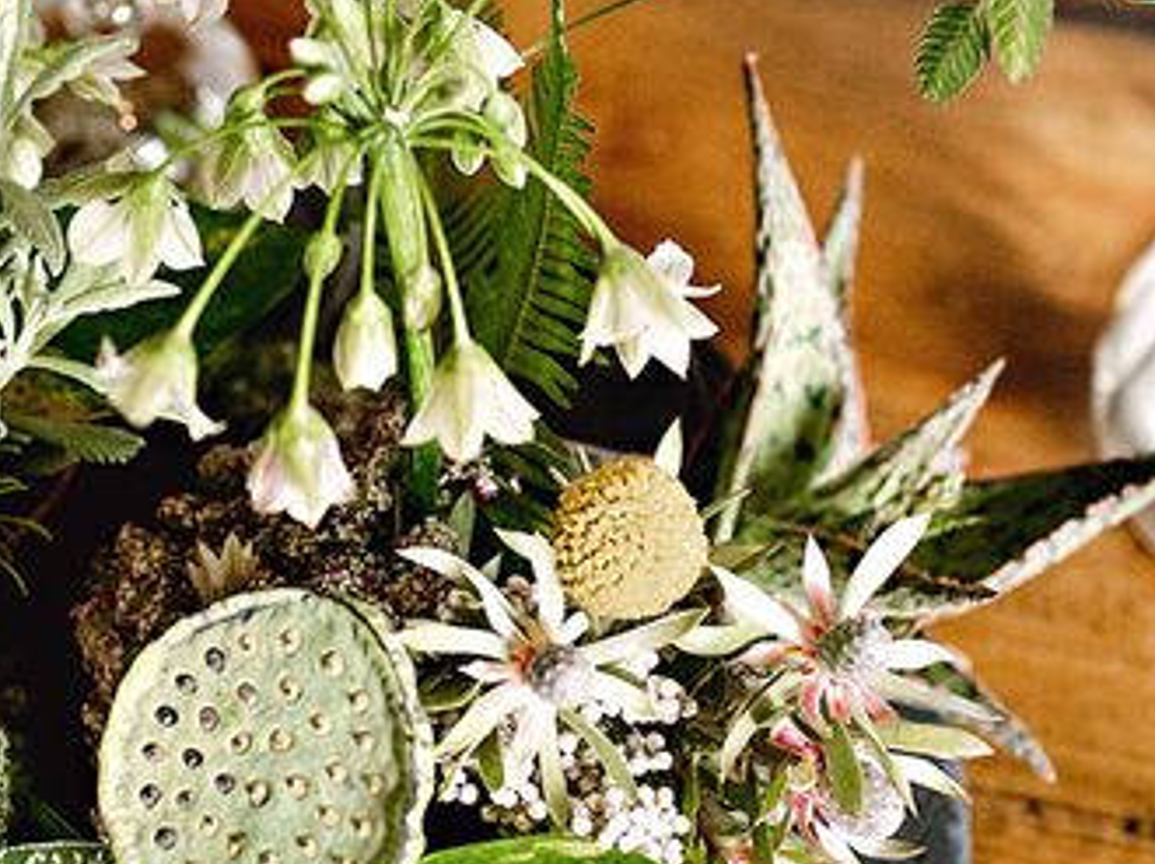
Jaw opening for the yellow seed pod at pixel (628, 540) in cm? 3.3
